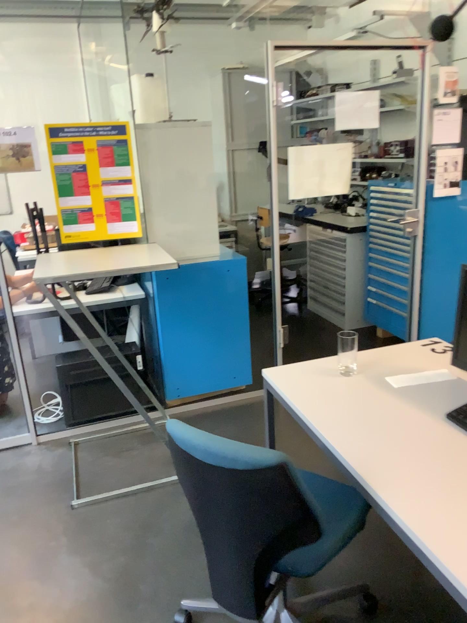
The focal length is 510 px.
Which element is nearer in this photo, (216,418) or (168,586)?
(168,586)

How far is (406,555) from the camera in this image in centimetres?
201

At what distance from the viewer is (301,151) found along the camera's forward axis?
3199 millimetres

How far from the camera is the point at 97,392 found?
3109 mm

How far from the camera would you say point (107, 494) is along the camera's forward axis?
8.02 feet

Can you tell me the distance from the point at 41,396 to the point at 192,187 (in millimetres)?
1699

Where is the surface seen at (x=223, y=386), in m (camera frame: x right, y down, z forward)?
(-0.06, 0.54, 3.35)

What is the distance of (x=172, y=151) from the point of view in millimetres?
2842

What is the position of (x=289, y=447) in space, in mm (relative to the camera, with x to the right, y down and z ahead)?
(326, 818, 2932)

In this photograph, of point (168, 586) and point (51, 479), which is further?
point (51, 479)

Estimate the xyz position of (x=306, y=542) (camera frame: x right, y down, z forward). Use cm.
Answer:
(20, 63, 136)

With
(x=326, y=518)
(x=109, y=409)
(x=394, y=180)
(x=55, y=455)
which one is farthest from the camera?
(x=394, y=180)

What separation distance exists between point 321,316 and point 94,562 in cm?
319

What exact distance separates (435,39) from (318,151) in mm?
1661

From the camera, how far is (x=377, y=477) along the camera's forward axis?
1.33 m

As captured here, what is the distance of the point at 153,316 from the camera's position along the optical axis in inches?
120

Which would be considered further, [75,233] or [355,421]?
[75,233]

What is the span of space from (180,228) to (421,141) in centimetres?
174

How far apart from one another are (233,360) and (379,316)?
58.0 inches

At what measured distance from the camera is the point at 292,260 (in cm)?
488

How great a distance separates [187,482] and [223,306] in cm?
194

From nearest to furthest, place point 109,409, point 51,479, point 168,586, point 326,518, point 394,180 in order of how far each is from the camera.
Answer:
point 326,518 < point 168,586 < point 51,479 < point 109,409 < point 394,180

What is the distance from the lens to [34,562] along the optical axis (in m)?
2.06
